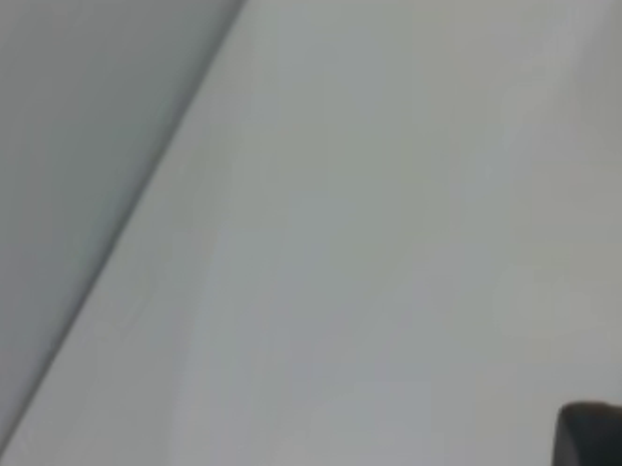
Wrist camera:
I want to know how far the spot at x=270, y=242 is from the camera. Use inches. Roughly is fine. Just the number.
26
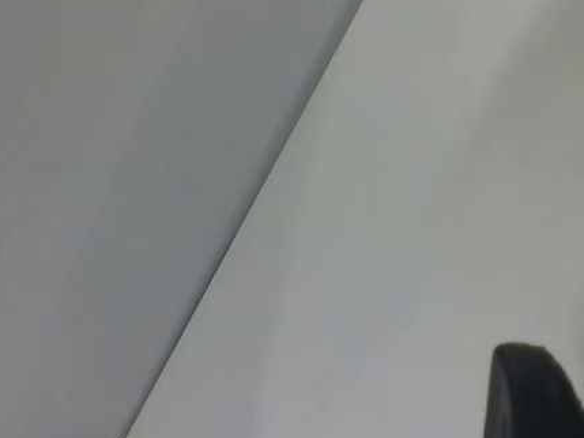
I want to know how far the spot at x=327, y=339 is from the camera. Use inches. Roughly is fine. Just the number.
26
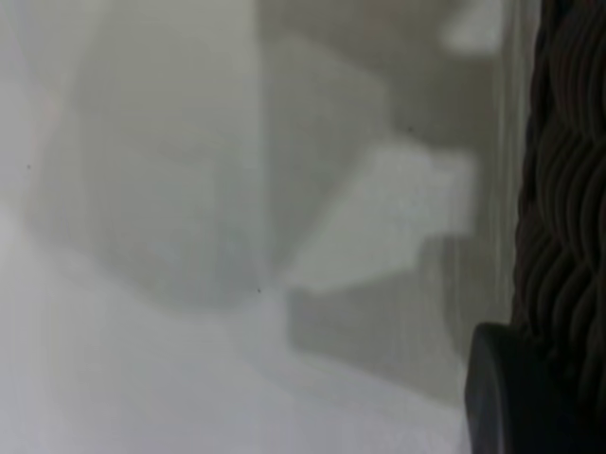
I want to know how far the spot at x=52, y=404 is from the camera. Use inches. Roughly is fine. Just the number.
10
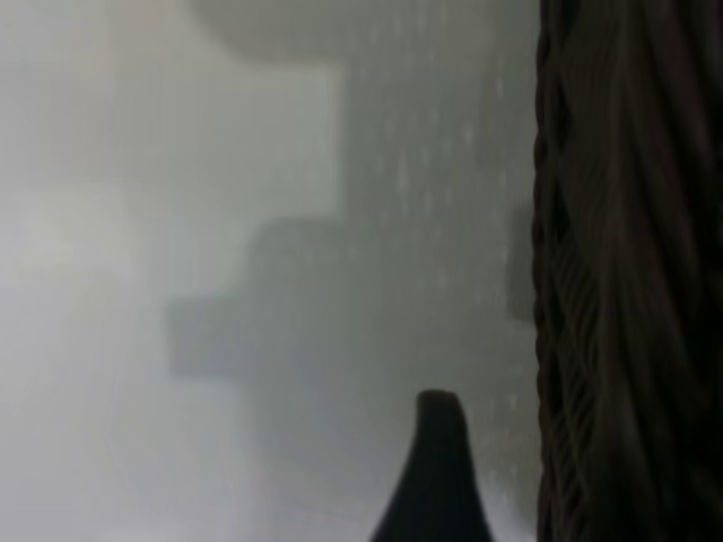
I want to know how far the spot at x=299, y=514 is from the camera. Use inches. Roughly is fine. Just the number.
8
